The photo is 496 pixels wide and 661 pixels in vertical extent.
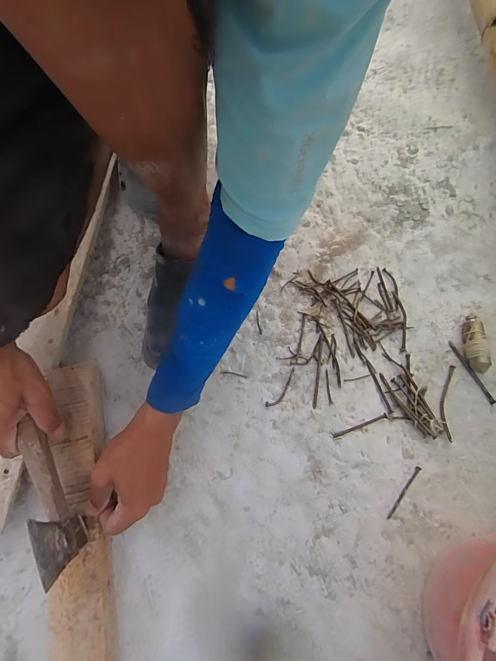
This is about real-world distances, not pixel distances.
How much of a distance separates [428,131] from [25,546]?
884 mm

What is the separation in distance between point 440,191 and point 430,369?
31.8 cm

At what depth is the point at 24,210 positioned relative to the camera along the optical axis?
0.836 ft

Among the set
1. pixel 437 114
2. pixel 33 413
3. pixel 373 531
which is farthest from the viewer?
pixel 437 114

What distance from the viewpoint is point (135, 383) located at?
1.509ft

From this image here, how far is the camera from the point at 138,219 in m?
0.547

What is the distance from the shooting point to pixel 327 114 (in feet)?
0.744

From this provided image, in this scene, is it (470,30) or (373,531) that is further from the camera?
(470,30)

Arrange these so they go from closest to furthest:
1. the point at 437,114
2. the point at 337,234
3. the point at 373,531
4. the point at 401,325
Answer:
1. the point at 373,531
2. the point at 401,325
3. the point at 337,234
4. the point at 437,114

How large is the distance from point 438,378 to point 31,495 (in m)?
0.548

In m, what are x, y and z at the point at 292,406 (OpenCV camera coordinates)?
(0.061, 0.102, 0.443)

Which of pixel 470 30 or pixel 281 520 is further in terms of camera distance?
pixel 470 30

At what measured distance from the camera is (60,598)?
0.342 meters

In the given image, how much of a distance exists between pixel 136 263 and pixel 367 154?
44.5 cm

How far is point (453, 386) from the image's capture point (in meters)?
0.442

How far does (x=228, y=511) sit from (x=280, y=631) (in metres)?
0.133

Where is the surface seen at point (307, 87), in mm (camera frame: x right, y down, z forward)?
(37, -153, 206)

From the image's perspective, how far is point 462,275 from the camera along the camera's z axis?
492 mm

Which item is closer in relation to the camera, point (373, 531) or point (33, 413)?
point (33, 413)

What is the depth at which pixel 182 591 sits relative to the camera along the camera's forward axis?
0.372 meters

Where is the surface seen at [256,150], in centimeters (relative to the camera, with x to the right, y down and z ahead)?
(0.6, -13.2, 24.0)

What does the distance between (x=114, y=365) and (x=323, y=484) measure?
0.324 metres

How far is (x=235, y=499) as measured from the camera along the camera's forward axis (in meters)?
0.401
